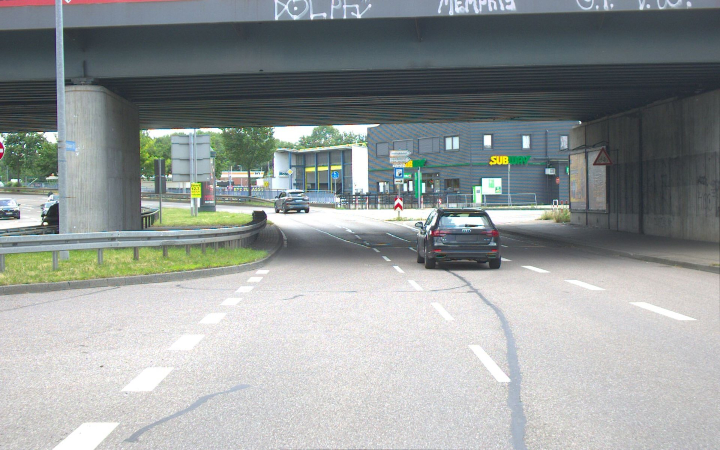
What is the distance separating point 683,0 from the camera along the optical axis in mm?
33522

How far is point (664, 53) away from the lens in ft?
117

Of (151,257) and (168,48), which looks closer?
(151,257)

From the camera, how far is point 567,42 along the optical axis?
118 ft

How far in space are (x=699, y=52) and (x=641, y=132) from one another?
14829 mm

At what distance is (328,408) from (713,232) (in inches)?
1317

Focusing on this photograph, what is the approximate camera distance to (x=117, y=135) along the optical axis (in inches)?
1471

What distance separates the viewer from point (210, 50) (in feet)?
122

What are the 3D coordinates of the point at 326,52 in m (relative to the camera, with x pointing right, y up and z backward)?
(-0.88, 4.77, -36.80)

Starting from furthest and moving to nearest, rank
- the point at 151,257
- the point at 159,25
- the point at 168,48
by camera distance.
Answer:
the point at 168,48, the point at 159,25, the point at 151,257

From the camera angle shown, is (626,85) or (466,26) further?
(626,85)

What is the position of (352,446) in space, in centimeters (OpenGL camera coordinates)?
(-3, -145, -829)

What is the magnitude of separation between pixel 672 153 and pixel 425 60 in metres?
13.3

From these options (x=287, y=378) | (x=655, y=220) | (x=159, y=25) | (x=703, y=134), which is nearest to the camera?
(x=287, y=378)

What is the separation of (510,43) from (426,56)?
239 cm

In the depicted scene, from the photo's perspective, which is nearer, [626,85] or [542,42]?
[542,42]

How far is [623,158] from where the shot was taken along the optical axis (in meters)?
51.4

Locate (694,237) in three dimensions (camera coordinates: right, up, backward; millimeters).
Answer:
(11401, -559, -43486)

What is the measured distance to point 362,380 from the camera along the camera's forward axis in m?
11.4

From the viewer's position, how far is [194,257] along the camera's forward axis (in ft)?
94.3

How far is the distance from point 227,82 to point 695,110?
15.9 m

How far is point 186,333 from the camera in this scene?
15489 mm

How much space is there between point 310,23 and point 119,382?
24.4 meters
